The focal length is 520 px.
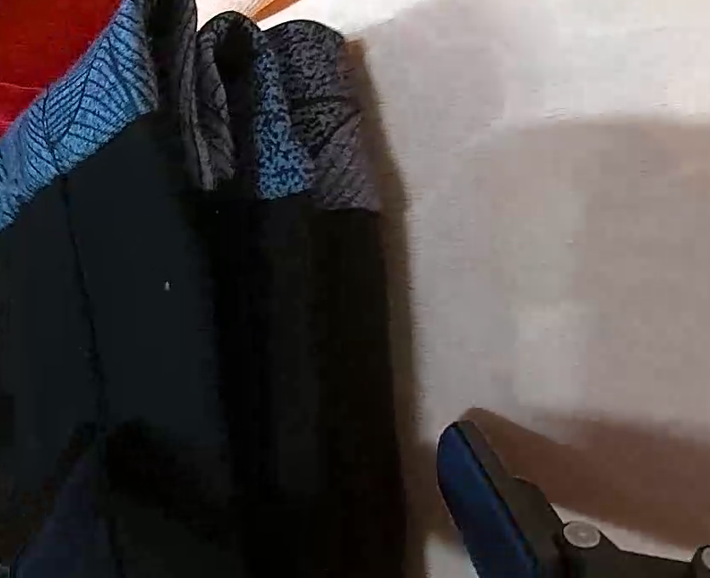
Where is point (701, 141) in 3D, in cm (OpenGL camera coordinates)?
(7.3, 2.9, -8.9)

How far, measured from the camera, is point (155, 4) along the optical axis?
10.3 cm

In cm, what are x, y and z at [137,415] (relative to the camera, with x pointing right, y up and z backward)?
(-5.1, -3.0, -11.4)

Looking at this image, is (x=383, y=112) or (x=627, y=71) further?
(x=383, y=112)

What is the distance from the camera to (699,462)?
0.305 ft

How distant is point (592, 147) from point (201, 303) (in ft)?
0.295

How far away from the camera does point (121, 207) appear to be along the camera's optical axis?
0.109 meters

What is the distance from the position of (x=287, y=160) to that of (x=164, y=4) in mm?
49

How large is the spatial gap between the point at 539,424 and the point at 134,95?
11.8 cm

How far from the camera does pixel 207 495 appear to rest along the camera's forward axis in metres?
0.106

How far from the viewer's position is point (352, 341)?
126mm

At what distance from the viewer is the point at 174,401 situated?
108 mm

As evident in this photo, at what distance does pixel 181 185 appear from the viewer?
10.1cm

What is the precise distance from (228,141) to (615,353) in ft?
0.318

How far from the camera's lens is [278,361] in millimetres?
109

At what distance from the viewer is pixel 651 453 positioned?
9.9cm

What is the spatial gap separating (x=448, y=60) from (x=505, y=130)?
0.077ft

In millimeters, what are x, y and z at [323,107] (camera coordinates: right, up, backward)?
(-7, 45, -125)

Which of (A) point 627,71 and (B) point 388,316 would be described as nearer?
(A) point 627,71
